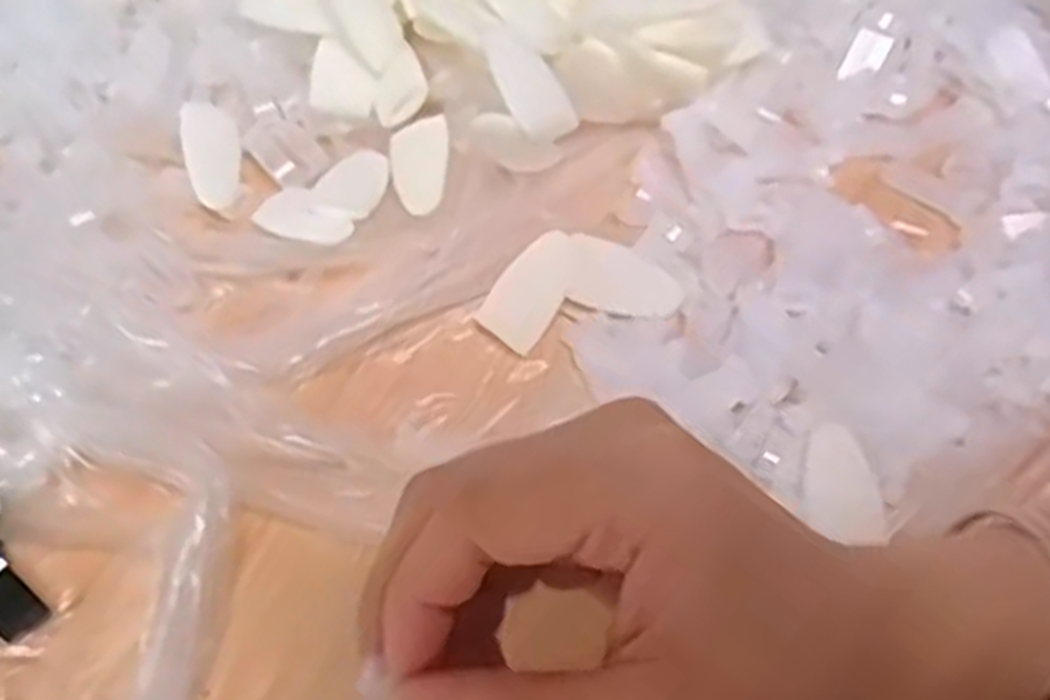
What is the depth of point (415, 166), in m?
0.407
